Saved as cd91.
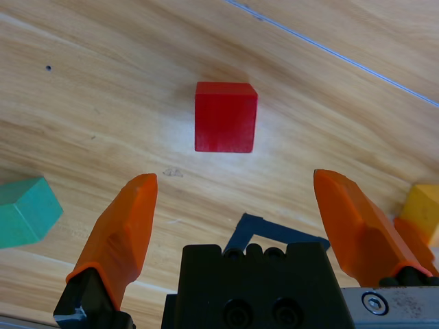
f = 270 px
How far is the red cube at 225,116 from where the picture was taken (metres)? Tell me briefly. Roughly 0.172 m.
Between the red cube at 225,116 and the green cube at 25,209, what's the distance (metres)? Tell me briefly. 0.173 m
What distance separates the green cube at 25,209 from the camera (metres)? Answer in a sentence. Its depth is about 0.209 m.
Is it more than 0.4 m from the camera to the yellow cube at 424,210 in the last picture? Nope
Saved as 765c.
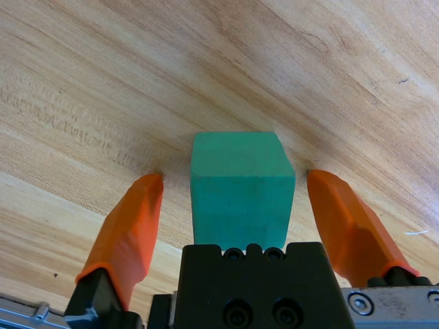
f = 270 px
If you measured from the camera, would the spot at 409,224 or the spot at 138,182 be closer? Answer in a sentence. The spot at 138,182 sits closer.
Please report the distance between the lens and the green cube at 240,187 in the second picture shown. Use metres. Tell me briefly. Looks like 0.099 m.
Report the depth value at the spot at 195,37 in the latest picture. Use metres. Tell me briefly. Somewhere near 0.113 m.
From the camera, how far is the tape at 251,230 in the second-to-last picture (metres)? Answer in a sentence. I'd estimate 0.268 m.
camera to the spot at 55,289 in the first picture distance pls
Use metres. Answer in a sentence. That's 0.301 m.
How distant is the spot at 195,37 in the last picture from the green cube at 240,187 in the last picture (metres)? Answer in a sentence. They're about 0.066 m apart.
